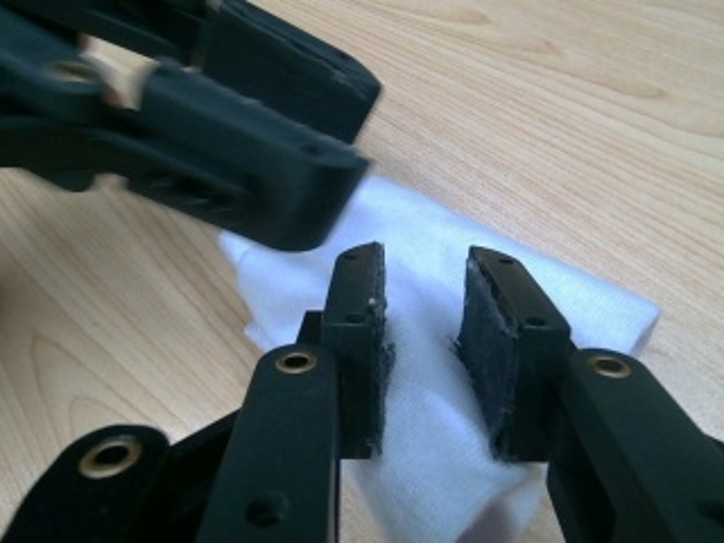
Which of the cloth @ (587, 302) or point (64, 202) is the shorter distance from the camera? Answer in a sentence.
Looking at the cloth @ (587, 302) and point (64, 202), what sits nearer the lens is the cloth @ (587, 302).

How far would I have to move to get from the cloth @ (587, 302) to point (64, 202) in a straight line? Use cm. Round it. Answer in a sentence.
A straight line from the cloth @ (587, 302) to point (64, 202) would be 20 cm long.

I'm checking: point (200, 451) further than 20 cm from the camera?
no

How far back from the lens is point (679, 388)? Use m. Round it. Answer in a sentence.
The estimated depth of point (679, 388) from the camera is 0.13 m.

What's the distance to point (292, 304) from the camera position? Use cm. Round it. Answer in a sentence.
Point (292, 304) has a depth from the camera of 12 cm.

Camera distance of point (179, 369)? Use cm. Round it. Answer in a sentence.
Point (179, 369) is at a depth of 16 cm.

